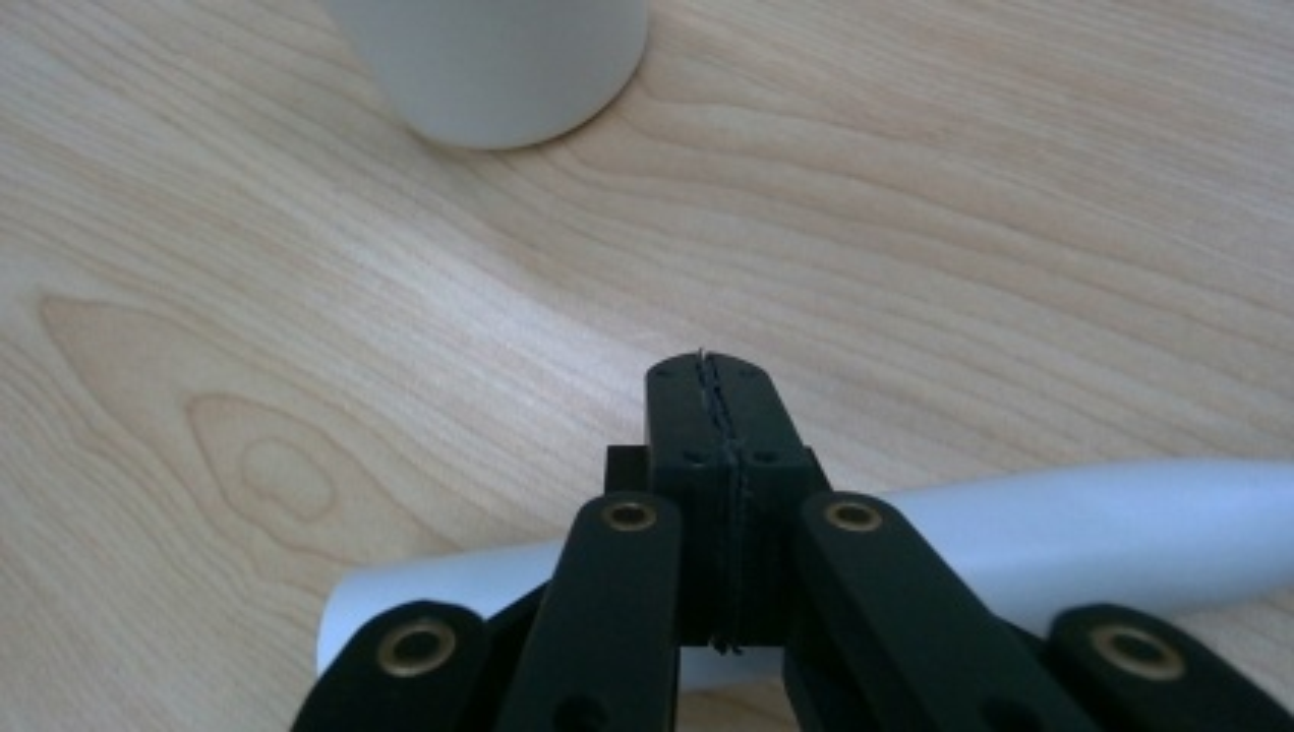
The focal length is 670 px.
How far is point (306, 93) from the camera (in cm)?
17.9
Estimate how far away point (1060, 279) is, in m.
0.13
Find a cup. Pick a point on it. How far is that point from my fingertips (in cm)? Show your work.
Where the fingertips would meet: at (698, 404), depth ~ 11.2 cm
Cup: at (495, 68), depth ~ 13.6 cm
Ahead = object depth - fingertip depth = 13.6 - 11.2 = 2.4 cm
Right of the fingertips ~ -4.0 cm
Down from the fingertips ~ -6.8 cm
Distance = sqrt(ahead**2 + right**2 + down**2) = sqrt(2.4**2 + (-4.0)**2 + (-6.8)**2) = 8.2 cm
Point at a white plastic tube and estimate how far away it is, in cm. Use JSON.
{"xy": [1161, 538], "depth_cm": 8.2}
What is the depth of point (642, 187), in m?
0.15
